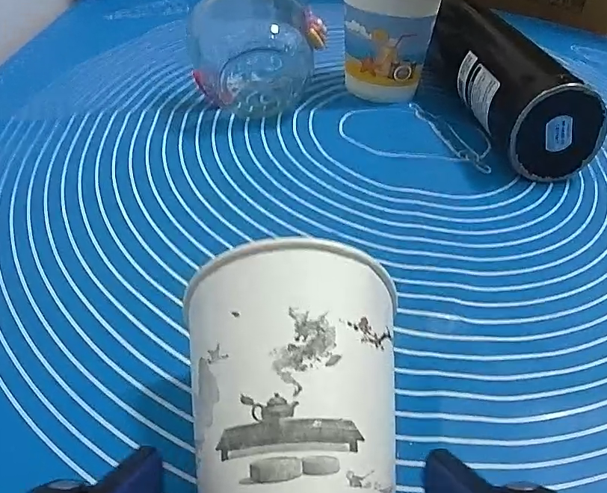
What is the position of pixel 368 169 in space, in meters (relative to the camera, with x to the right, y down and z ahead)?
(0.036, -0.043, 0.304)

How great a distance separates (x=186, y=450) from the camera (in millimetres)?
175

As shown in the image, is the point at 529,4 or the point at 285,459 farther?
the point at 529,4

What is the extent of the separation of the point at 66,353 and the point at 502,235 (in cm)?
20.9

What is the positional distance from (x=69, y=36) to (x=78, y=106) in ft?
0.545

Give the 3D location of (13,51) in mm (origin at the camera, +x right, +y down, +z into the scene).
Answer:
(-271, -195, 460)

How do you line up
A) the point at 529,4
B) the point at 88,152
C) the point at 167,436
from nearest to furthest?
the point at 167,436
the point at 88,152
the point at 529,4

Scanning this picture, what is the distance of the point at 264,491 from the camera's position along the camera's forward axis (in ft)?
0.379

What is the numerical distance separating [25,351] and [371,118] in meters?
0.245

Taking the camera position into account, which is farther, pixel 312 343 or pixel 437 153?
pixel 437 153

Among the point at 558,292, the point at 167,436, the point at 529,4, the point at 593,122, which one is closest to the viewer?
the point at 167,436

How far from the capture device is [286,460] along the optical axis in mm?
119

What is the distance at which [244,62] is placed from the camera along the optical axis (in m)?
0.312

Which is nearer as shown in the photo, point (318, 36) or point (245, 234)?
point (245, 234)

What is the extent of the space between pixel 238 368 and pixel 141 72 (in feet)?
1.068

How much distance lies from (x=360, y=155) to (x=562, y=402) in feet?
0.579

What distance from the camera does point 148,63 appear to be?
410mm

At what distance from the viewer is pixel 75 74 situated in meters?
0.398

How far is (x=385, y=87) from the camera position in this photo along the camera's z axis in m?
0.362

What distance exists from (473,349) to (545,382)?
0.106 feet

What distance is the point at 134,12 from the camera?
516 millimetres

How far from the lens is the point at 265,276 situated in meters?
0.144

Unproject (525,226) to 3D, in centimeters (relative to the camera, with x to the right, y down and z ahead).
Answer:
(11.5, -1.3, 27.6)
